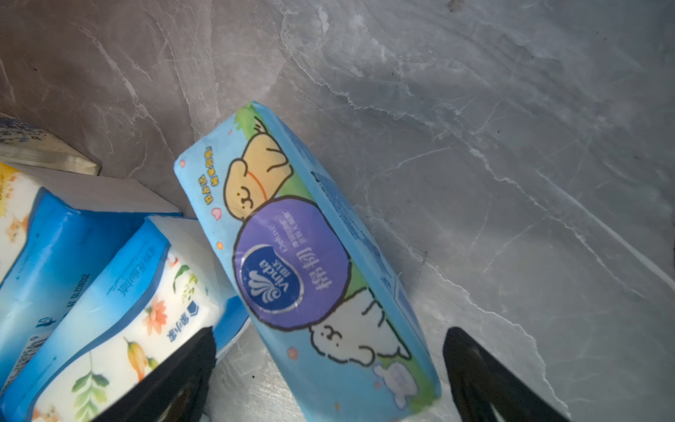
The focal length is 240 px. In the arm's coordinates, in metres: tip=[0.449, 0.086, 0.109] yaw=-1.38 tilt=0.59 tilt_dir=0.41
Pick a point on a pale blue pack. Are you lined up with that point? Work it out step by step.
Pale blue pack: pixel (160, 293)
Where the gripper would land: (331, 341)
Error right in the image ≈ -0.087 m
Error up in the image ≈ 0.012 m
Image right, in the arm's axes = (cos(yaw), sin(yaw)) = (cos(-1.38), sin(-1.38)) = (0.190, -0.982)
Image up, in the arm's axes = (-sin(yaw), cos(yaw)) = (0.982, 0.190)
Move = error right × image right + error up × image up = -0.087 × (0.190, -0.982) + 0.012 × (0.982, 0.190) = (-0.005, 0.088) m
Goal = tip + move = (0.449, 0.086) + (-0.005, 0.088) = (0.444, 0.174) m
Distance to move = √((-0.005)² + 0.088²) = 0.088 m
Lined up (within 0.02 m)? 0.088 ≥ 0.02, so no
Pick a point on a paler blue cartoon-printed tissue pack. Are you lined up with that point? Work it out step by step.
Paler blue cartoon-printed tissue pack: pixel (310, 273)
Where the gripper would land: (331, 341)
Error right in the image ≈ -0.008 m
Error up in the image ≈ 0.025 m
Image right, in the arm's axes = (cos(yaw), sin(yaw)) = (cos(-1.38), sin(-1.38)) = (0.190, -0.982)
Image up, in the arm's axes = (-sin(yaw), cos(yaw)) = (0.982, 0.190)
Move = error right × image right + error up × image up = -0.008 × (0.190, -0.982) + 0.025 × (0.982, 0.190) = (0.023, 0.013) m
Goal = tip + move = (0.449, 0.086) + (0.023, 0.013) = (0.472, 0.099) m
Distance to move = √(0.023² + 0.013²) = 0.026 m
Lined up (within 0.02 m)? 0.026 ≥ 0.02, so no
